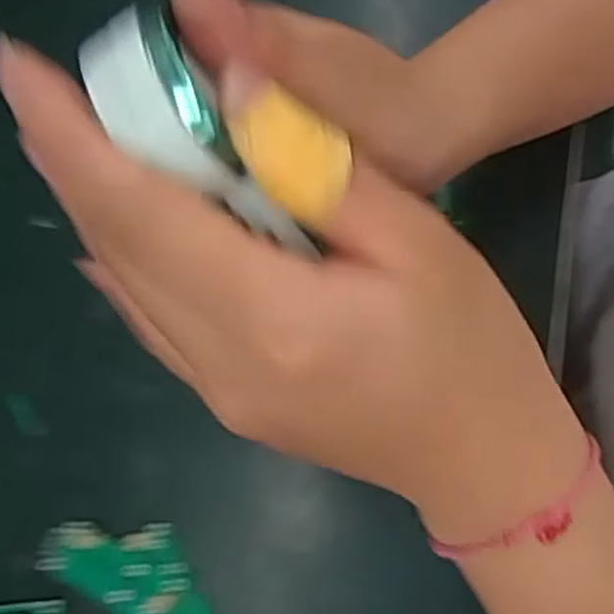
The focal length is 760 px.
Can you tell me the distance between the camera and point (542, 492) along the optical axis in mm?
178

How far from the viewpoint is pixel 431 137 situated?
0.21 metres

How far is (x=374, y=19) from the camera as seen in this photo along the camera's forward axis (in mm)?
362

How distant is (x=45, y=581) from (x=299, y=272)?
0.674 ft

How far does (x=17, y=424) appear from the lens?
1.055 feet

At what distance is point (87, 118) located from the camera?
15.0cm

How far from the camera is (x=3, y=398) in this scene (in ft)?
1.07

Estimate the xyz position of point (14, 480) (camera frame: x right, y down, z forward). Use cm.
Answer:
(-11.1, 6.6, 31.5)

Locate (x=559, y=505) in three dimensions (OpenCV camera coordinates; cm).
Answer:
(6.1, 4.7, 17.8)

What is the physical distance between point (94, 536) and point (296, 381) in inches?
7.11

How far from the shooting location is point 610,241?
45.5 centimetres

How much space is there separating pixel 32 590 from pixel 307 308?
0.21 m

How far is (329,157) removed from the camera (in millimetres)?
153

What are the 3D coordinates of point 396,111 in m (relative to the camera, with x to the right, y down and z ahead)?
(0.024, -0.051, 0.195)

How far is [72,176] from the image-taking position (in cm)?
15.2

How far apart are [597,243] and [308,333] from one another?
0.36 m
